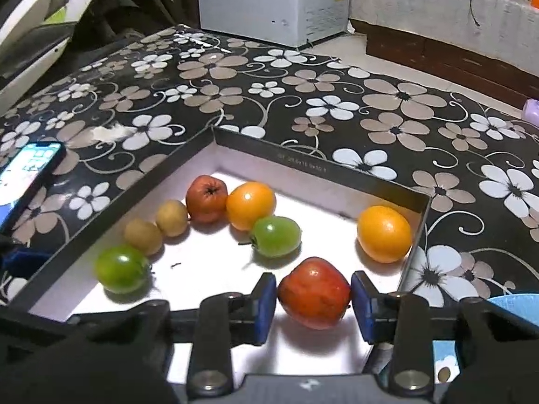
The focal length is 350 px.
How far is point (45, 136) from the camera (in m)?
0.333
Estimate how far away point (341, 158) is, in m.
0.308
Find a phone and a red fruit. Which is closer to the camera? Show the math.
Phone: at (17, 185), depth ~ 25.0 cm
Red fruit: at (314, 295), depth ~ 13.2 cm
Compare the depths: 13.2 < 25.0
Closer: red fruit
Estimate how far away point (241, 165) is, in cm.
26.7
